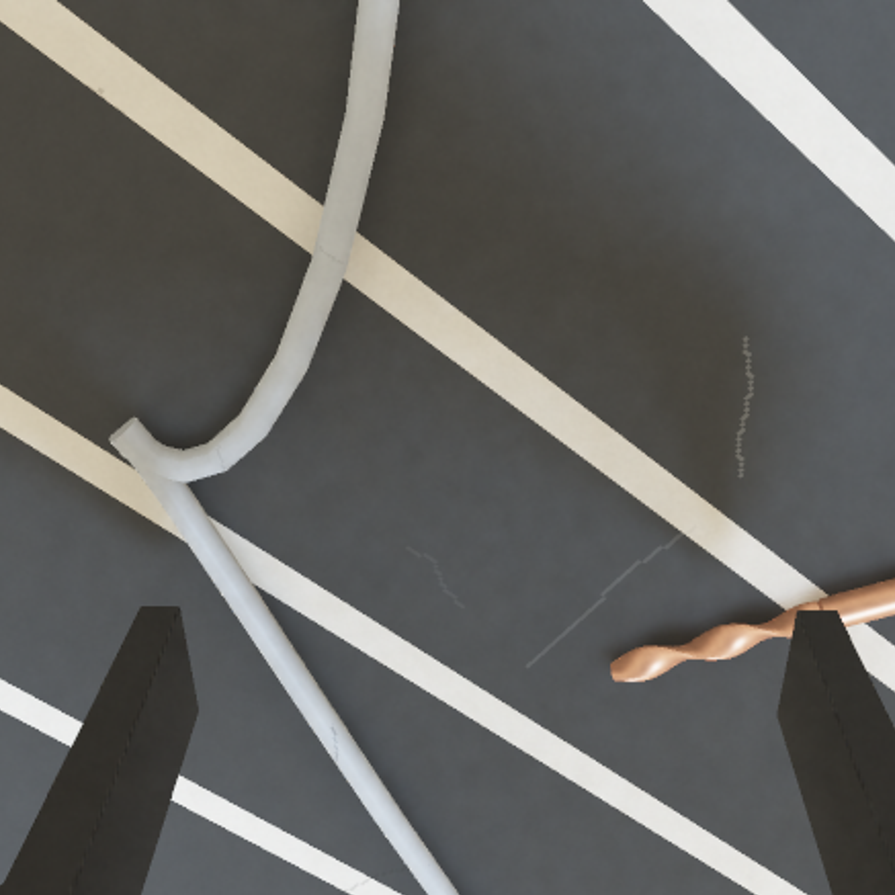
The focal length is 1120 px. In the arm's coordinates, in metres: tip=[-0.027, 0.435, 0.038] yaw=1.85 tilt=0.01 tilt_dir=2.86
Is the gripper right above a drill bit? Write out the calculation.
Drill bit: at (848, 605)
Spot straight below the gripper: (486, 548)
Error right in the picture ≈ 0.057 m
Error up in the picture ≈ -0.007 m
Picture right, in the arm's axes = (cos(yaw), sin(yaw)) = (cos(1.85), sin(1.85)) = (-0.276, 0.961)
Picture up, in the arm's axes = (-sin(yaw), cos(yaw)) = (-0.961, -0.276)
Move = error right · picture right + error up · picture up = 0.057 · (-0.276, 0.961) + (-0.007) · (-0.961, -0.276) = (-0.009, 0.057) m
Target = tip + move = (-0.027, 0.435) + (-0.009, 0.057) = (-0.036, 0.492) m
Length of the move = √((-0.009)² + 0.057²) = 0.058 m
Lined up (within 0.02 m)? 0.058 ≥ 0.02, so no
